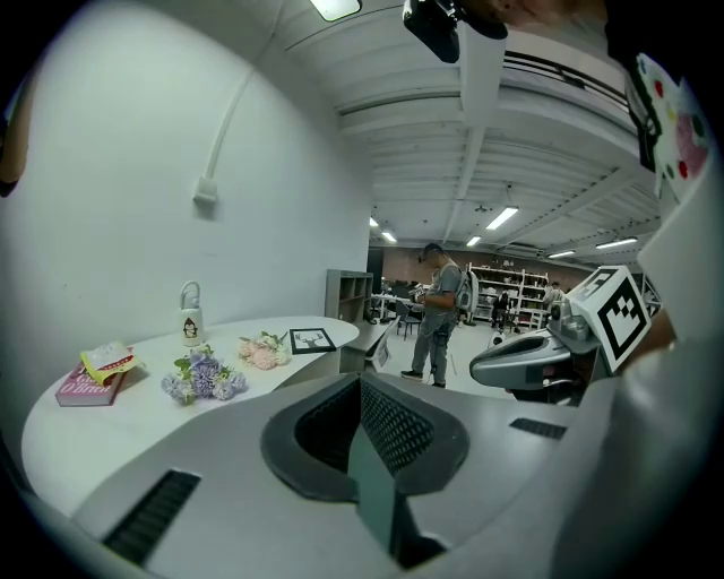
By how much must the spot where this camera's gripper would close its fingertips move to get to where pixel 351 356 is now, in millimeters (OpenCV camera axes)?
(-70, 521, 1289)

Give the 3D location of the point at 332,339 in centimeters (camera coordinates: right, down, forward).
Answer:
(-10.5, 19.9, 65.5)

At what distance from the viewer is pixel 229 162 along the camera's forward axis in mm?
542

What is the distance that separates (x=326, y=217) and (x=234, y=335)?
3.552 ft

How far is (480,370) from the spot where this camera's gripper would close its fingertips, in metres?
0.134

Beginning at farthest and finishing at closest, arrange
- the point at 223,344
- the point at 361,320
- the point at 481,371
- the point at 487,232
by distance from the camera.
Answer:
the point at 487,232
the point at 361,320
the point at 223,344
the point at 481,371

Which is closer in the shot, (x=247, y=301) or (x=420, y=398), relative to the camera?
(x=420, y=398)

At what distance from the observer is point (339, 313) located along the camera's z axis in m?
1.707

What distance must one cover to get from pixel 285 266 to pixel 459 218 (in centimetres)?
413.2

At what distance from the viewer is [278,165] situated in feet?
2.594

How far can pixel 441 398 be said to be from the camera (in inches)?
2.47

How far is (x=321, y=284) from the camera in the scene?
136.2cm

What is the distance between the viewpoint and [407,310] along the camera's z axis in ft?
10.496

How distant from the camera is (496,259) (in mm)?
4425

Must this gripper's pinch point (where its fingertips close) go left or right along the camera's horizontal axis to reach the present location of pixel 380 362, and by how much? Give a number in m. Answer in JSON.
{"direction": "right", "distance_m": 0.196}

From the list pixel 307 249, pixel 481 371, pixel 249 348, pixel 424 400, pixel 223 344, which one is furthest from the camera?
pixel 307 249

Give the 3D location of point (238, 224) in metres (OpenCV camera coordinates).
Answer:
(-0.561, -0.307, 0.667)

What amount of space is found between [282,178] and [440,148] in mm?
1872

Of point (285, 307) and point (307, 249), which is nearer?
point (285, 307)

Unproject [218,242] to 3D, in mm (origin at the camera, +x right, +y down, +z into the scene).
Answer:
(-603, -206, 599)

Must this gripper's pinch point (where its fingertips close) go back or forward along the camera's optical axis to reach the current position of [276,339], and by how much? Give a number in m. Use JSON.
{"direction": "forward", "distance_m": 0.362}

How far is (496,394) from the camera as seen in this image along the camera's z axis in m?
1.516

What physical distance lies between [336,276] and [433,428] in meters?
1.357

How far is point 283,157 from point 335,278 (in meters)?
0.936

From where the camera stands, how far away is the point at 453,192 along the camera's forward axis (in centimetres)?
244.1

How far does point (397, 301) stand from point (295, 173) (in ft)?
9.551

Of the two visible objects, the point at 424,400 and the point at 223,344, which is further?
the point at 223,344
